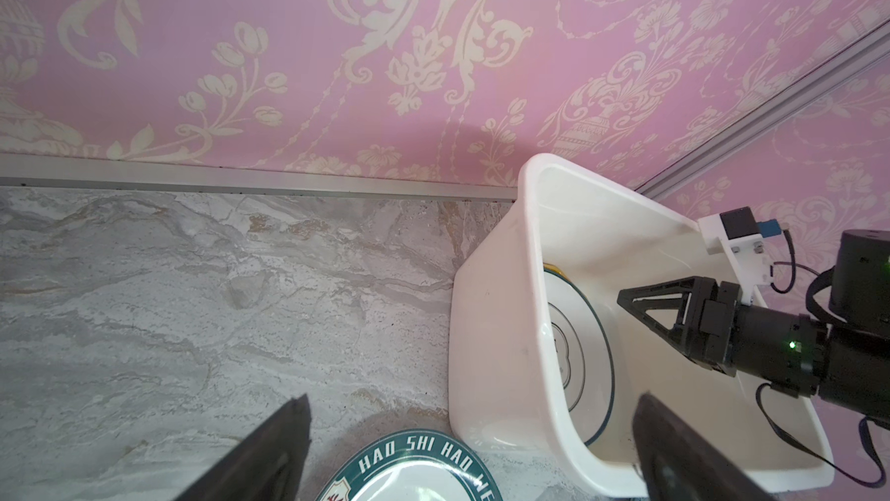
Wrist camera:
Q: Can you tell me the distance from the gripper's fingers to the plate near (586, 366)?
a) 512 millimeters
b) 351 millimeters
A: b
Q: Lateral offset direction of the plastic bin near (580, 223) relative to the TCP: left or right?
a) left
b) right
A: b
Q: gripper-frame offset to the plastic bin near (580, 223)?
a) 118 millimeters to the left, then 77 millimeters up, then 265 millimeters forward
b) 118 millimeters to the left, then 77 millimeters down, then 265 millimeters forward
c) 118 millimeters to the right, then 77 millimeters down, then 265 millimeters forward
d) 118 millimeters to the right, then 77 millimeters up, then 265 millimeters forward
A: c
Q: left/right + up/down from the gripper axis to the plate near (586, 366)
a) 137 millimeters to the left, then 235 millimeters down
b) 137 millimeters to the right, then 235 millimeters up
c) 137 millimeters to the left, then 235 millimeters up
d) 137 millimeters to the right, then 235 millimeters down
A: d
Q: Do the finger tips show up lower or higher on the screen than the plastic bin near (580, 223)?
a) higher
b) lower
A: b
